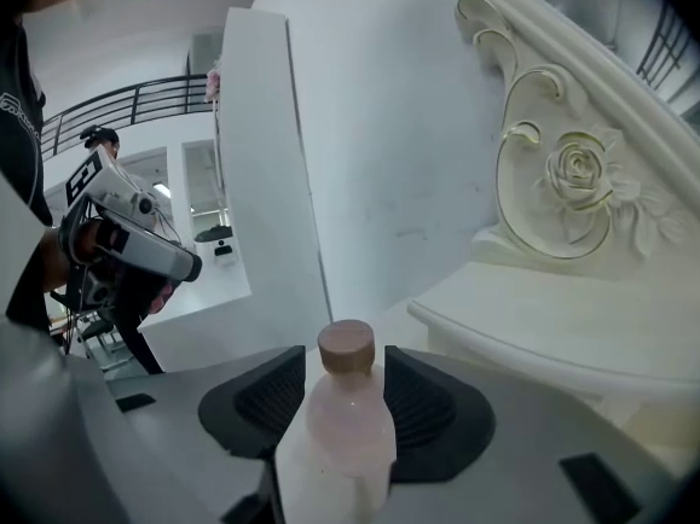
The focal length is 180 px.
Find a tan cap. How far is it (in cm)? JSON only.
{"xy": [347, 348], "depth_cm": 8.6}
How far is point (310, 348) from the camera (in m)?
0.654
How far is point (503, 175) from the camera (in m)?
0.138
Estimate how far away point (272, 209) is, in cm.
52.0
